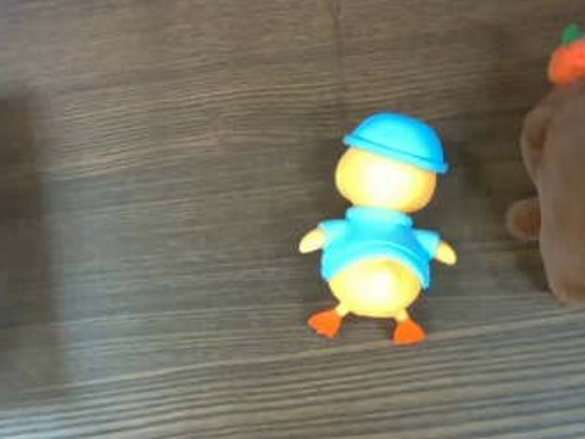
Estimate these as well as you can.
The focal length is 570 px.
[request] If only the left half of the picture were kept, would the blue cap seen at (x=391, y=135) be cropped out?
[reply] yes
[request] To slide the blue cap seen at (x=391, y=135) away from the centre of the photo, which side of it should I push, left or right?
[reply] left
